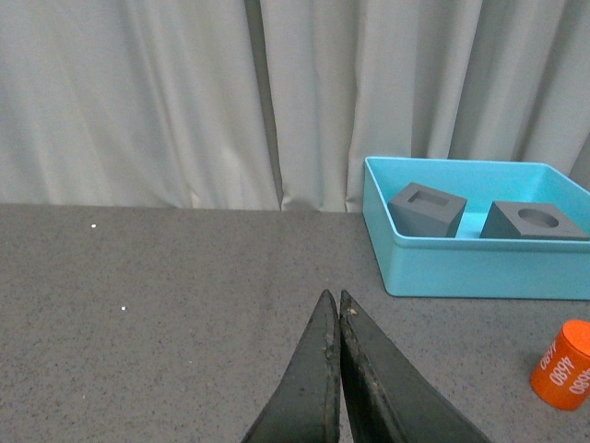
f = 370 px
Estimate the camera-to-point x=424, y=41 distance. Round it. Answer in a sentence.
The camera is separated from point x=424, y=41 by 54 cm.

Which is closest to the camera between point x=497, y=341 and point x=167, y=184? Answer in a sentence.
Between point x=497, y=341 and point x=167, y=184, the one more in the foreground is point x=497, y=341.

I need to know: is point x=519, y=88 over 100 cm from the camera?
no

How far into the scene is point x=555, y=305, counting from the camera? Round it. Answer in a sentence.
In camera coordinates, point x=555, y=305 has a depth of 49 cm.

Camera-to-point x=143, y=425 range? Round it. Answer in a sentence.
In camera coordinates, point x=143, y=425 has a depth of 34 cm.

